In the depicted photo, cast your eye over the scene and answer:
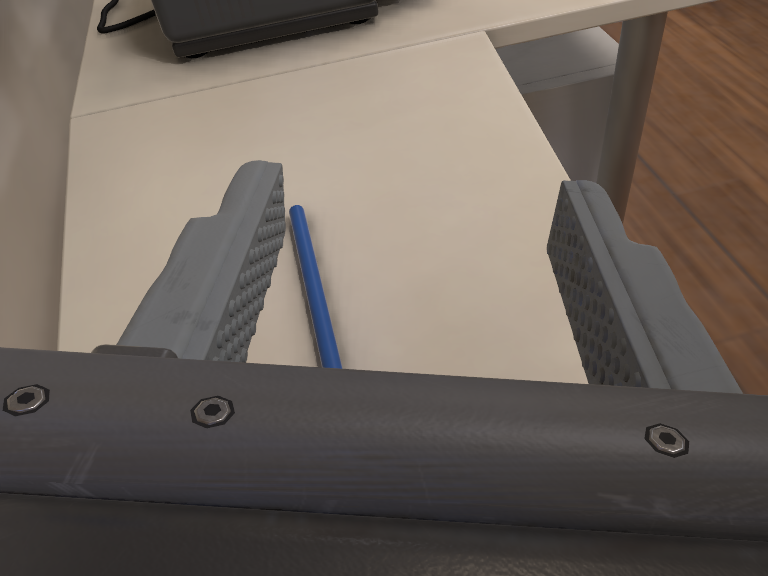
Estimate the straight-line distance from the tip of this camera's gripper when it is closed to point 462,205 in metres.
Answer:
0.259

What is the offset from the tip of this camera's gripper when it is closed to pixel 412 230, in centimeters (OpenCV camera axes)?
(0.9, -1.5, 24.2)

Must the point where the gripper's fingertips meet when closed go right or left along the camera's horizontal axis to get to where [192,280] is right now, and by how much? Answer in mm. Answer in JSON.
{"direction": "left", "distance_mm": 42}

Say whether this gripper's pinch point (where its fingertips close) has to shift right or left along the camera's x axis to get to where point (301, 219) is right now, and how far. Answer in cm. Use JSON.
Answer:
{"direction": "left", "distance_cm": 6.1}

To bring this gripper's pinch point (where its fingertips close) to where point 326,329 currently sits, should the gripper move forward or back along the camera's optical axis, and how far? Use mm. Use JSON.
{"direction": "forward", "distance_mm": 181}

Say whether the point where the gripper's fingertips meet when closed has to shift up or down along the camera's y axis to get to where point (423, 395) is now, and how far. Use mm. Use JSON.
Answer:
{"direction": "down", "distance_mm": 33}

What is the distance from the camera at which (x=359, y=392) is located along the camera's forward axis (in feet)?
0.248

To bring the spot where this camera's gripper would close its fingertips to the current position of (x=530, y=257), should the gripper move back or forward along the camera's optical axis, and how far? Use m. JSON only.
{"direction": "forward", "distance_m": 0.215}

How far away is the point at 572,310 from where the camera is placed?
138 millimetres

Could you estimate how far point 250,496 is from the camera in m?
0.064

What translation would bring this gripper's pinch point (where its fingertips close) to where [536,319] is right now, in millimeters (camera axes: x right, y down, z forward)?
(72, 37, 183)

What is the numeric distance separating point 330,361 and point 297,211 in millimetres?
125

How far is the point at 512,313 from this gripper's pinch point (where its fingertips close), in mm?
200

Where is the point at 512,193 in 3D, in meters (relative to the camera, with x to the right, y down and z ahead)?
(0.083, -0.061, 0.419)

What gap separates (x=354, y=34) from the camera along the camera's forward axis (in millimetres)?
601

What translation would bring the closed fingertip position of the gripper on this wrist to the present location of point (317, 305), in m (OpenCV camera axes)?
(-0.045, 0.030, 0.193)

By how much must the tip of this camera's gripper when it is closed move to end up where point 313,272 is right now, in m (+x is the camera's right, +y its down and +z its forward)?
(-0.049, 0.011, 0.212)

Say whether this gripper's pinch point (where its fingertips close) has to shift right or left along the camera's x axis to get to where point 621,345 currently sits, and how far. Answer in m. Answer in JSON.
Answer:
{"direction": "right", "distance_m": 0.031}
